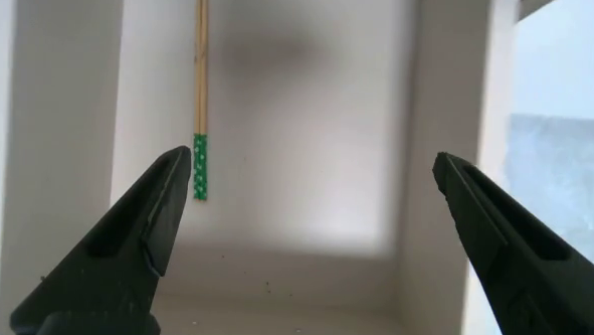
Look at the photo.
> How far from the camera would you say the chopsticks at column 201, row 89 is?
36.1 cm
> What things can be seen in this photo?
Chopsticks with green ends, a white drawer or box, and black gripper jaws.
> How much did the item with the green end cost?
Can't tell from the photo.
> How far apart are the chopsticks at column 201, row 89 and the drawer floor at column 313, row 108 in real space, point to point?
12.5 cm
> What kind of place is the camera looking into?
A white drawer or box.
